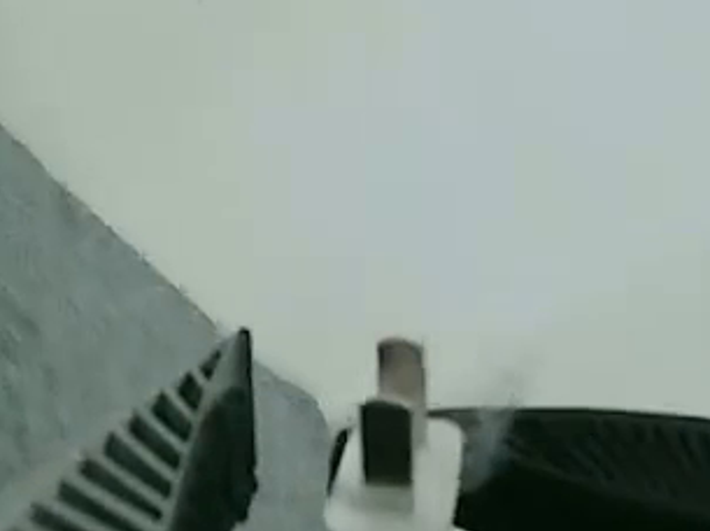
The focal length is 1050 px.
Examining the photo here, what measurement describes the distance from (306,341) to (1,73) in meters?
0.321

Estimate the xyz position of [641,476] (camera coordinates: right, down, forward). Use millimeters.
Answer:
(41, 30, 154)

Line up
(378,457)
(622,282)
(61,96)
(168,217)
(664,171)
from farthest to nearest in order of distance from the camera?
(622,282) > (664,171) > (168,217) > (61,96) > (378,457)

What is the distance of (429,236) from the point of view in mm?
705

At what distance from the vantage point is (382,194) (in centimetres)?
66.1

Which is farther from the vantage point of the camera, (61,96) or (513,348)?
(513,348)

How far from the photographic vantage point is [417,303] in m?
0.764

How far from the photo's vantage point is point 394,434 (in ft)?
0.472

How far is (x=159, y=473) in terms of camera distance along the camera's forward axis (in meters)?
0.094

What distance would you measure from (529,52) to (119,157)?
24.0cm

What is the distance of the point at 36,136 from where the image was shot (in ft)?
1.819

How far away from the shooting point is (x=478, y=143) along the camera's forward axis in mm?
644

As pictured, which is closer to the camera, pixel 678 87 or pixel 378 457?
pixel 378 457

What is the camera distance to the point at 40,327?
491 mm

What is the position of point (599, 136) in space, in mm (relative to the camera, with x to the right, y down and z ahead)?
(157, -83, 669)

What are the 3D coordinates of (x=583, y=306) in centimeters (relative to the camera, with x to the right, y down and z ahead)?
(17.9, 3.2, 82.8)

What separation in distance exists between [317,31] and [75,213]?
17.1cm

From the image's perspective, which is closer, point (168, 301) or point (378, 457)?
point (378, 457)

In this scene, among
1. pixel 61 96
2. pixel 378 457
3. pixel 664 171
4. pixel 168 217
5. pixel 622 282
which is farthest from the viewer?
pixel 622 282

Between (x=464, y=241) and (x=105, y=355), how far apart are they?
0.275 m

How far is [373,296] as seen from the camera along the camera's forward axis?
74.2 cm

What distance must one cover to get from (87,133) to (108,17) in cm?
7.8

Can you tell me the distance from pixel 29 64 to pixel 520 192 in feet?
1.077
